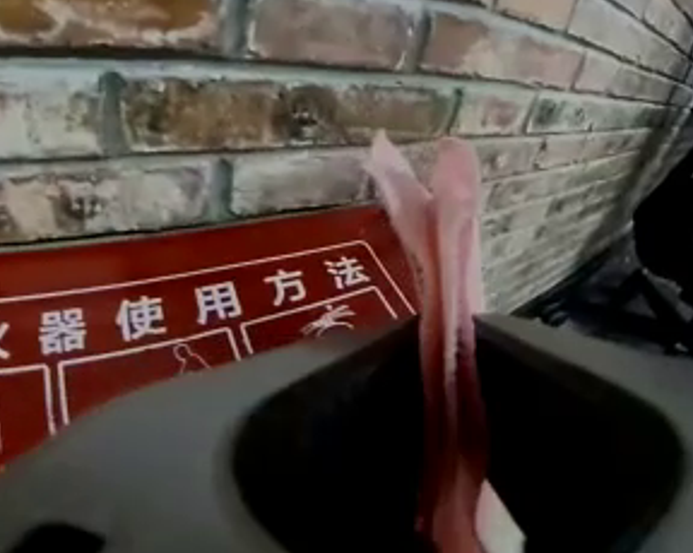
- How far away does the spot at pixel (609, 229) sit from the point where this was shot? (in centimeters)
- 90.1 centimetres
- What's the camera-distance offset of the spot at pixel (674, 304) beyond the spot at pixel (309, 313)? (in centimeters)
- 58.8 centimetres
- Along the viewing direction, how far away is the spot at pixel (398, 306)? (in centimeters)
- 22.7 centimetres
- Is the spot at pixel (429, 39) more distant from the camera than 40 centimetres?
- no
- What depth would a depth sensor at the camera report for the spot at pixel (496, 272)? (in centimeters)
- 59.8 centimetres
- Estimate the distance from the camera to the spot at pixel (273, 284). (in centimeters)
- 21.8 centimetres
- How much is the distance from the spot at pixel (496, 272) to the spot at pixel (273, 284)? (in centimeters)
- 48.1 centimetres
